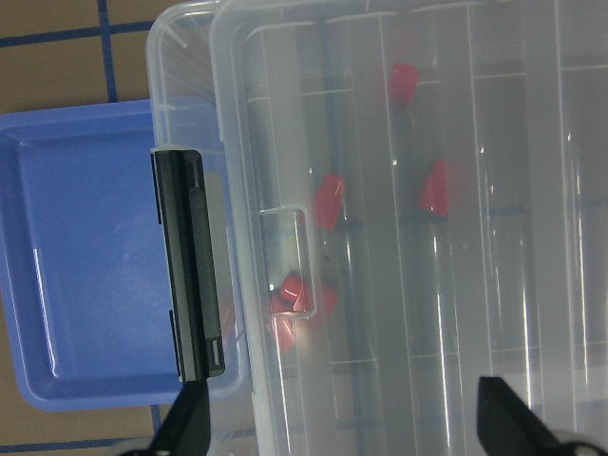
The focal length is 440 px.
Give me the direct distance from the spot at pixel <30, 220> to the spot at pixel <20, 401>. [cm]
=> 21.9
What's the z-distance of the spot at pixel <30, 220> from the camera, in cm?
=> 49.9
How far away does the spot at pixel <49, 174> sit from the point where this was shot, in cm?
=> 49.3
